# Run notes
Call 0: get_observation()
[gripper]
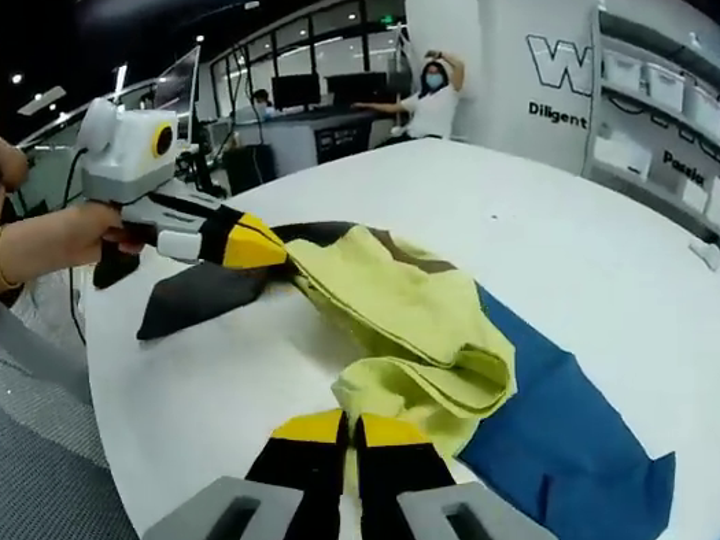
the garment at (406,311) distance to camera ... 0.211 m.
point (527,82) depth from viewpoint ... 1.782 m.
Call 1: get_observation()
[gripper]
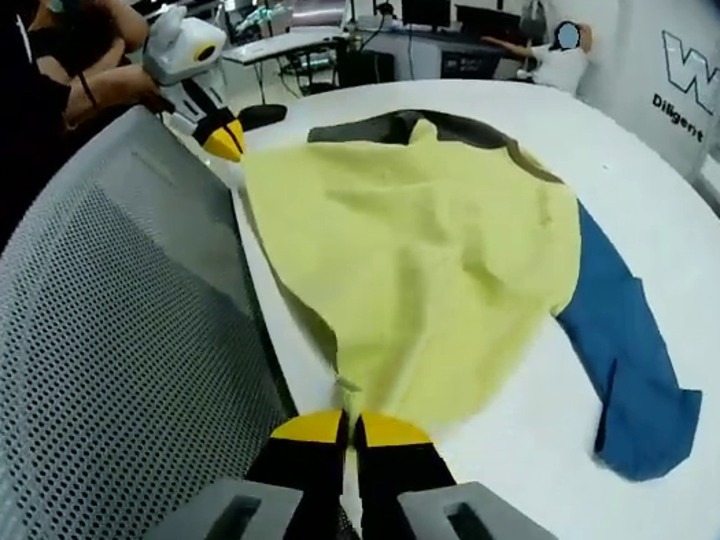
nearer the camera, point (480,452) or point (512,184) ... Point (480,452).
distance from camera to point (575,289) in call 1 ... 0.207 m.
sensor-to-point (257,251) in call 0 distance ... 0.201 m.
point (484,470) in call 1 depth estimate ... 0.132 m.
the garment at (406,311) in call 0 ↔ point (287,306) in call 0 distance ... 0.135 m.
